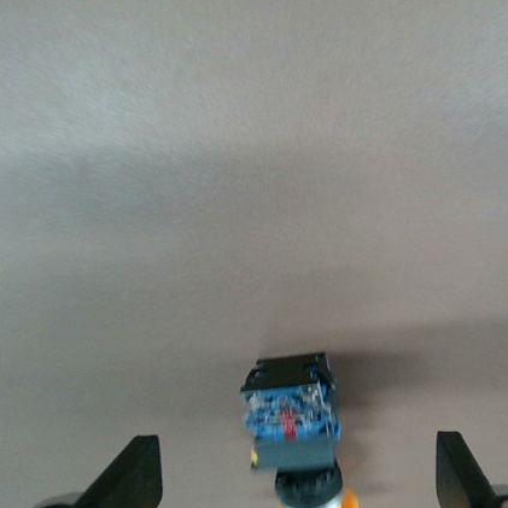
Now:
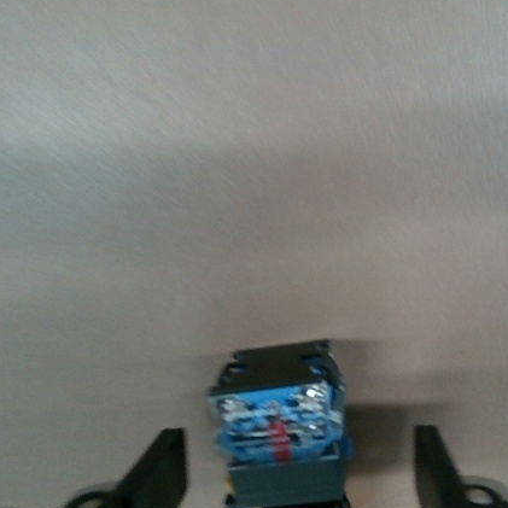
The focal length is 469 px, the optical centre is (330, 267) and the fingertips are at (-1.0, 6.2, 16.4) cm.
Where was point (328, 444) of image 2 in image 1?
[322, 427]
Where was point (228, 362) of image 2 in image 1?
[252, 368]
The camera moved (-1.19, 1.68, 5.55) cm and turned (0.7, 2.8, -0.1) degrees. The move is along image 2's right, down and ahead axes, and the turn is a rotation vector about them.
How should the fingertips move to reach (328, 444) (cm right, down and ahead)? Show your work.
Same point in image 1: (322, 427)
Lens distortion: small
Without the rotation = (322, 427) rotated by (-0.7, -2.8, 0.1) degrees = (299, 434)
Parallax in x = 299 - 328 = -29 px
Pixels from centre = 299 - 330 = -31 px
Depth = (focal length * move right - pixels from centre * move ahead) / parallax = (469 * (-1.19) - (-31) * 5.55) / (-29) = (-558.11 - (-172.05)) / (-29) = -386.06 / (-29) = 13.3 cm
Right of the camera = (x - centre x) * depth / focal length = (328 - 330) * 13.3 / 469 = -0.1 cm
Down from the camera = (y - centre y) * depth / focal length = (444 - 267) * 13.3 / 469 = 5.0 cm
From the fingertips = (right, down, depth) - fingertips = (-0.1, 5.0, 13.3) - (-1.0, 6.2, 16.4) = (0.9, -1.2, -3.1) cm
If I closed now, would that point be between the fingertips? maybe
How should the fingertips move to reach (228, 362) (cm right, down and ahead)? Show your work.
Same point in image 1: (252, 368)
Lens distortion: small
Without the rotation = (252, 368) rotated by (-0.7, -2.8, 0.1) degrees = (228, 375)
Parallax in y = 375 - 362 = 13 px
Pixels from centre = 375 - 267 = 108 px
Depth = (focal length * move down - pixels from centre * move ahead) / parallax = (469 * 1.68 - 108 * 5.55) / 13 = (787.92 - 599.4) / 13 = 188.52 / 13 = 14.5 cm
Right of the camera = (x - centre x) * depth / focal length = (228 - 330) * 14.5 / 469 = -3.2 cm
Down from the camera = (y - centre y) * depth / focal length = (362 - 267) * 14.5 / 469 = 2.9 cm
From the fingertips = (right, down, depth) - fingertips = (-3.2, 2.9, 14.5) - (-1.0, 6.2, 16.4) = (-2.2, -3.3, -1.9) cm
If I closed now, would that point be between the fingertips? no
